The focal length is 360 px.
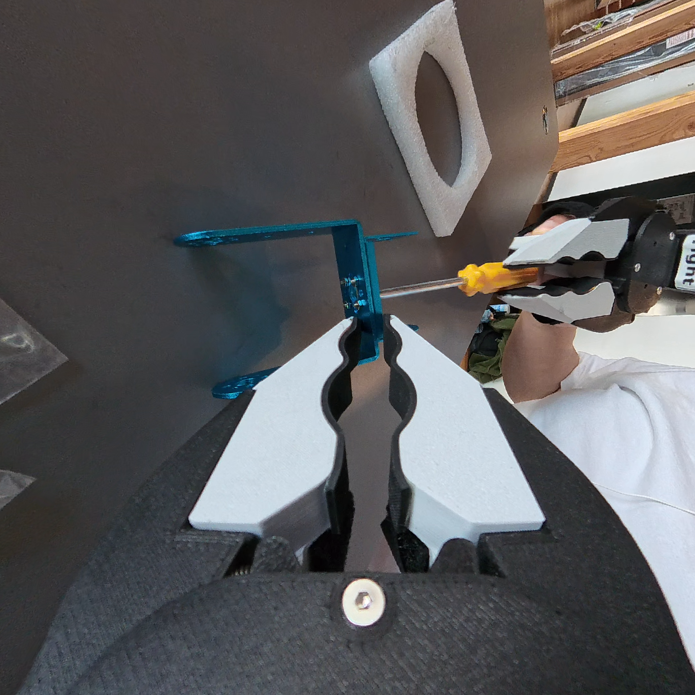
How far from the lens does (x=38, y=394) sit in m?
0.106

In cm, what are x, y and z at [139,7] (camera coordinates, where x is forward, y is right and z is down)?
(12.2, -6.5, -10.9)

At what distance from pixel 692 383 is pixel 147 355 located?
0.439m

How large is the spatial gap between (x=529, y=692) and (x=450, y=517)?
0.025 m

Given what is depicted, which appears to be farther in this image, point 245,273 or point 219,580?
point 245,273

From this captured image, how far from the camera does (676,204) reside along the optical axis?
12.182ft

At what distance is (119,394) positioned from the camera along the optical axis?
0.120m

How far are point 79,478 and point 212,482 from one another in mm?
67

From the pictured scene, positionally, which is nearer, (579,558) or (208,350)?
(579,558)

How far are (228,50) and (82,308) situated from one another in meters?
0.113

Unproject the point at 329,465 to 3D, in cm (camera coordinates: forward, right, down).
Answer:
(7.5, -0.3, 2.5)

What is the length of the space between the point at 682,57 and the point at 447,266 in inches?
240.60

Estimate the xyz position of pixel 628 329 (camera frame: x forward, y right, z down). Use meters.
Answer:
(2.563, 2.152, -0.137)

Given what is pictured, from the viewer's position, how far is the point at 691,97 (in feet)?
5.532

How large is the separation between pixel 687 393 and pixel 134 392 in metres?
0.429

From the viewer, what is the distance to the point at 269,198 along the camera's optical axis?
16.0 centimetres

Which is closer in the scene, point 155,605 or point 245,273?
point 155,605

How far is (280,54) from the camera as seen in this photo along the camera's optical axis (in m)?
0.162

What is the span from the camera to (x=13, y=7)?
0.101m

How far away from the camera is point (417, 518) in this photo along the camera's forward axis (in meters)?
0.070

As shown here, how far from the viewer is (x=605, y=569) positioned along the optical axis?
0.176ft
